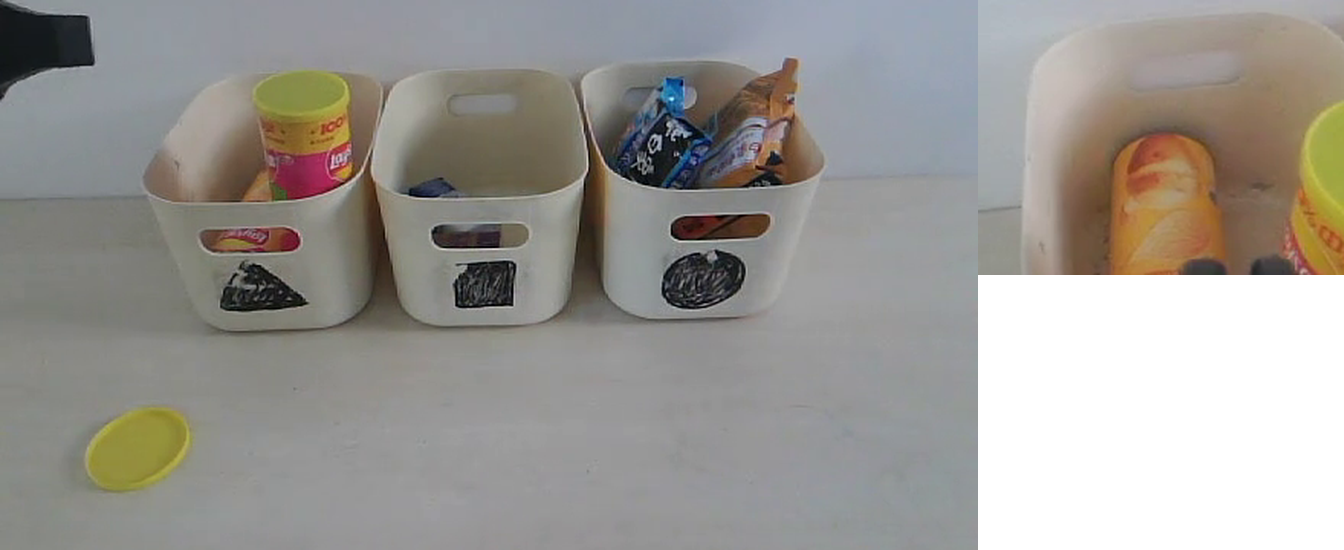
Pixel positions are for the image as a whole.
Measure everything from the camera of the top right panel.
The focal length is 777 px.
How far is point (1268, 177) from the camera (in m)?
0.53
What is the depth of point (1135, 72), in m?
0.47
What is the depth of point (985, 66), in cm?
44.9
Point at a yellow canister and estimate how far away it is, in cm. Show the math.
Position in the image: (1158, 236)
Edges: (1110, 247), (1224, 247)
Size in the image = 1224 - 1110 = 114 px
True size ~ 6.4 cm
Distance from the camera = focal length * true size / size in the image = 777 * 6.4 / 114 = 43.6 cm
